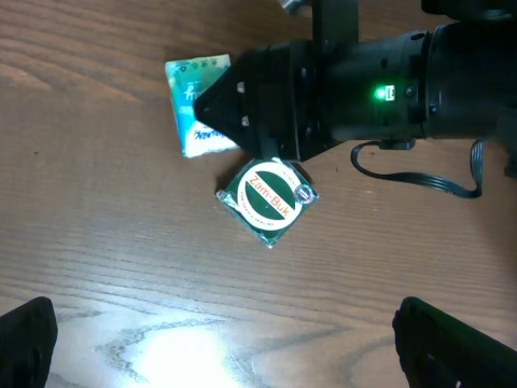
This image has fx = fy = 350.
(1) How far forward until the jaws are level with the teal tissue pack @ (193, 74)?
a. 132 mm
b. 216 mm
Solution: b. 216 mm
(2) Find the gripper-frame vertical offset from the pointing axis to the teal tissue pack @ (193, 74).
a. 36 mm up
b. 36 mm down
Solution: a. 36 mm up
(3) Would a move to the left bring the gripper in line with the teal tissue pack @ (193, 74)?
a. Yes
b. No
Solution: a. Yes
